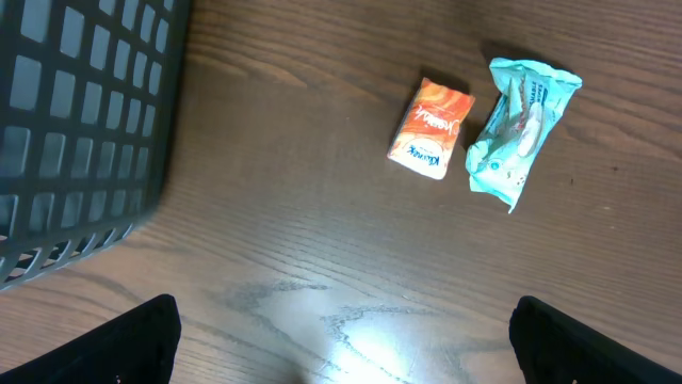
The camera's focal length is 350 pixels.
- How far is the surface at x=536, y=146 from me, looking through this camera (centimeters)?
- Approx. 27.3cm
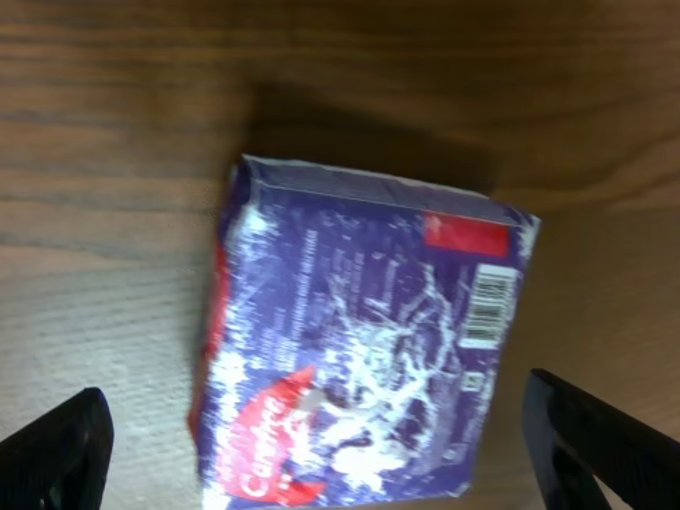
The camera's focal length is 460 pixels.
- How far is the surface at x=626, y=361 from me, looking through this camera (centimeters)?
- Approx. 29.6cm
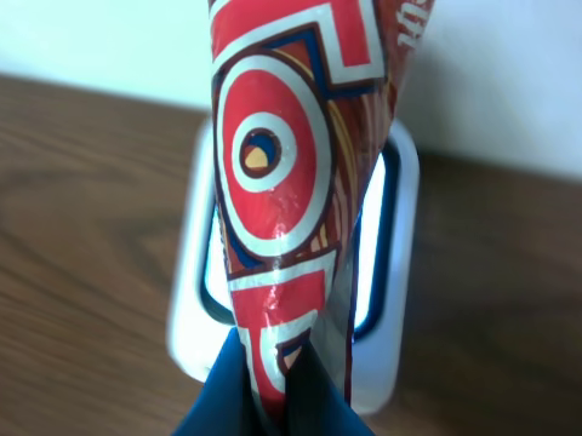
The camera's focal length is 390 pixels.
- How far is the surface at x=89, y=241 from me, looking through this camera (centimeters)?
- Approx. 24.7cm
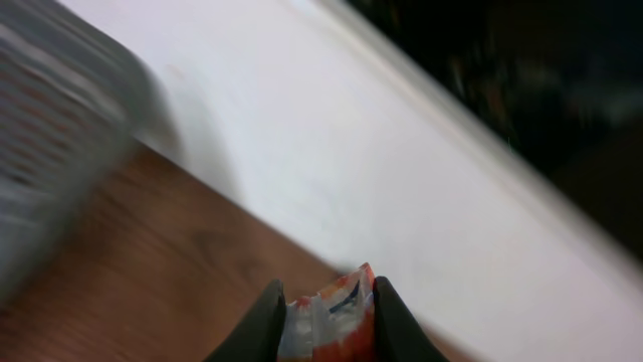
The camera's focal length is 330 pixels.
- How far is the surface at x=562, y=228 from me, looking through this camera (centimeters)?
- Approx. 49.5cm
